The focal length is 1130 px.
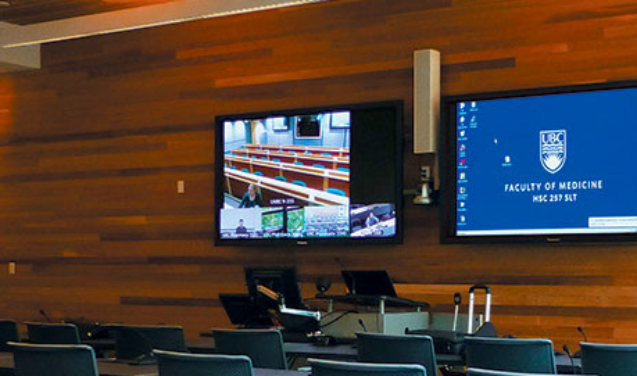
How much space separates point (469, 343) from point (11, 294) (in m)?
8.47

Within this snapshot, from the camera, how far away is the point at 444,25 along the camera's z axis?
31.8 feet

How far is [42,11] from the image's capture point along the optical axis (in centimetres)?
1174

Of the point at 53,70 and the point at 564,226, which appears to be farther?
the point at 53,70

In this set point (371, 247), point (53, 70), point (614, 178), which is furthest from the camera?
point (53, 70)

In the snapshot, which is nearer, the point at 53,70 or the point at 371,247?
the point at 371,247

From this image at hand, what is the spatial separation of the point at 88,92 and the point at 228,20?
196cm

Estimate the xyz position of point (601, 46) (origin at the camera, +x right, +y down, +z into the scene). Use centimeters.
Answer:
(225, -113, 881)

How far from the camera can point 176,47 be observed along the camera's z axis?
11535mm

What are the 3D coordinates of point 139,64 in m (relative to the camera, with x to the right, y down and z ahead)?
(-1.81, -1.26, 11.80)

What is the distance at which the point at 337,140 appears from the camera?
10.1m

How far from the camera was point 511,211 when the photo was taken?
29.6ft

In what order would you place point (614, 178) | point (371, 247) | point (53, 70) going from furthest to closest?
1. point (53, 70)
2. point (371, 247)
3. point (614, 178)

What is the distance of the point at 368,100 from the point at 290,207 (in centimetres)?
122

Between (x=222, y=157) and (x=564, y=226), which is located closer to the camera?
(x=564, y=226)

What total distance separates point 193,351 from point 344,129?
157 inches

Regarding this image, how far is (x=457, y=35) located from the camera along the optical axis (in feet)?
31.6

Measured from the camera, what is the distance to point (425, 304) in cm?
885

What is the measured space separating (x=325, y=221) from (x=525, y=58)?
2332mm

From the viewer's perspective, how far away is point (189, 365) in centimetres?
470

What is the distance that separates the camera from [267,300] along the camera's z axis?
28.1 ft

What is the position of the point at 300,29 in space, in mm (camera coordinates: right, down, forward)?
(-161, -1477, 10639)

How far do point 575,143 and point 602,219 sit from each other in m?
0.64
